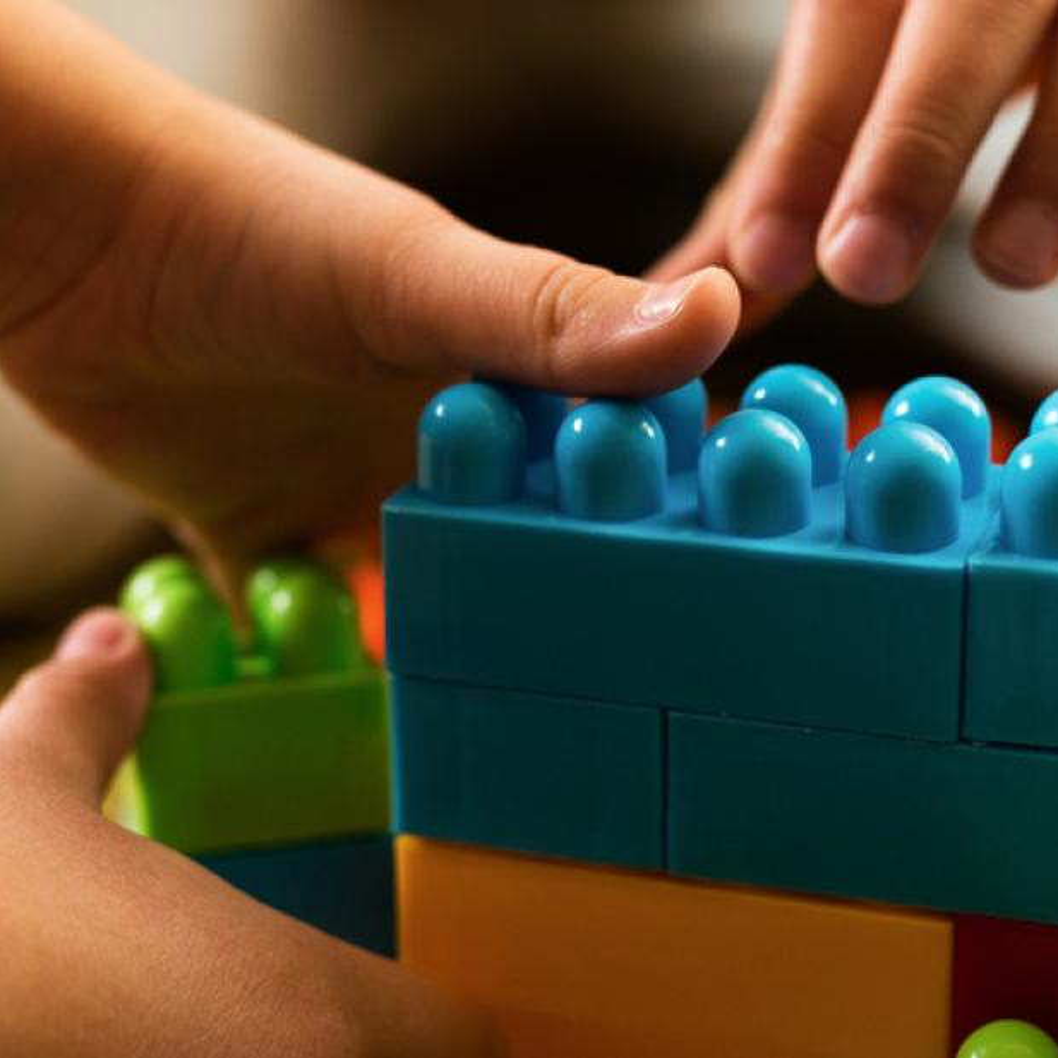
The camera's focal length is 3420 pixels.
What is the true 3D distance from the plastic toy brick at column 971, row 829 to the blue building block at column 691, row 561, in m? 0.040 m.
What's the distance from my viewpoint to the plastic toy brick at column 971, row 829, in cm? 35.7 cm.
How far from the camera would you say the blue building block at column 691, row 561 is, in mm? 358 mm.
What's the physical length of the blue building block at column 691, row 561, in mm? 61 mm.
